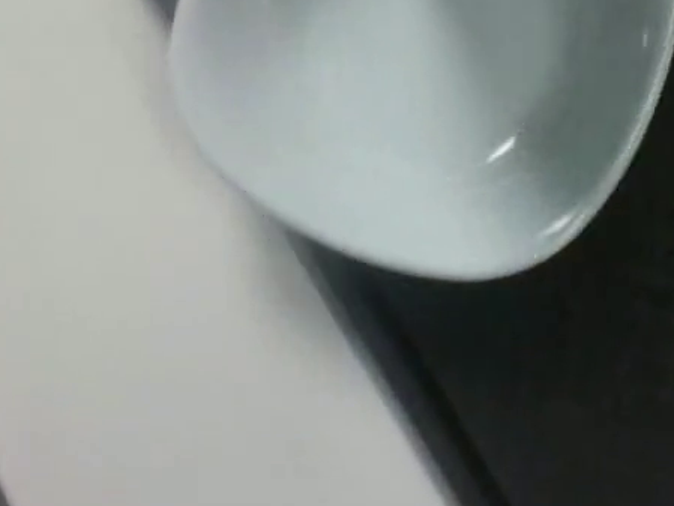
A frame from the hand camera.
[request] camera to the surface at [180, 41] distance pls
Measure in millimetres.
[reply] 359 mm
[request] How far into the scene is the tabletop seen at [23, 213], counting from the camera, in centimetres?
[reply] 40.4 cm
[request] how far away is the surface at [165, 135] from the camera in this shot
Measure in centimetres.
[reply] 40.0 cm
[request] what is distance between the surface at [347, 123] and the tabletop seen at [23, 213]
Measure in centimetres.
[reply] 9.7 cm
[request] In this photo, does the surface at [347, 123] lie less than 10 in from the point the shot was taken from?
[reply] No
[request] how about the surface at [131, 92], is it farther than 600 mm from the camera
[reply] No
